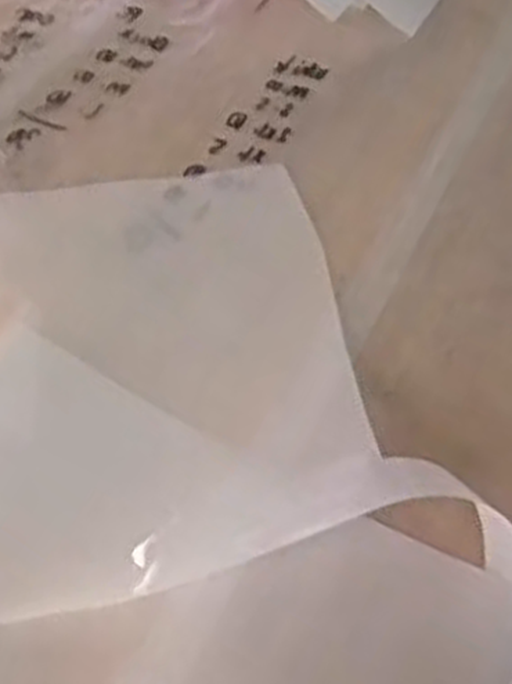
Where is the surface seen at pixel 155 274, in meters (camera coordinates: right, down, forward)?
(-0.038, -0.026, 0.402)

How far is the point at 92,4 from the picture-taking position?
54.3cm

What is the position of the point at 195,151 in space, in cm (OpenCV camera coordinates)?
(-2.6, -8.3, 45.7)

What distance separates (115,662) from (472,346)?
6.22 inches

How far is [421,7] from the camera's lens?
51.9 centimetres

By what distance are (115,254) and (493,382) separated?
0.149 m

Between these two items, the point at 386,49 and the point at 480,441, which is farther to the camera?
the point at 386,49

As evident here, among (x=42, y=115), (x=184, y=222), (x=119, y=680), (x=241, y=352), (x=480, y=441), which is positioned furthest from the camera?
(x=42, y=115)

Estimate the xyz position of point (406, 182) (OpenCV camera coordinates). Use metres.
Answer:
(0.061, -0.066, 0.437)

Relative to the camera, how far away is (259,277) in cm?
40.0

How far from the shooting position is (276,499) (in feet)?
1.053

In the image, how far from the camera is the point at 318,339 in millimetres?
375

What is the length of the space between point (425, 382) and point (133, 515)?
10.5cm

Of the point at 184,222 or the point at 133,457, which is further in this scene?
the point at 184,222

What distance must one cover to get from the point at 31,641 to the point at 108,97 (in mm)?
271

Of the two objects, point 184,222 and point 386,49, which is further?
point 386,49

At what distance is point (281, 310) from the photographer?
388 millimetres

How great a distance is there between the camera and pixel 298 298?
0.391 m

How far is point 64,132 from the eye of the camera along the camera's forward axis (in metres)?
0.467

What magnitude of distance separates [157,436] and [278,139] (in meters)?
0.167

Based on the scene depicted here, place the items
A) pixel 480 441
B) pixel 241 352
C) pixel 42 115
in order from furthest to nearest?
1. pixel 42 115
2. pixel 241 352
3. pixel 480 441

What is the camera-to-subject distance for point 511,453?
1.115ft

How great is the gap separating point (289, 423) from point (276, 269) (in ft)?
0.251
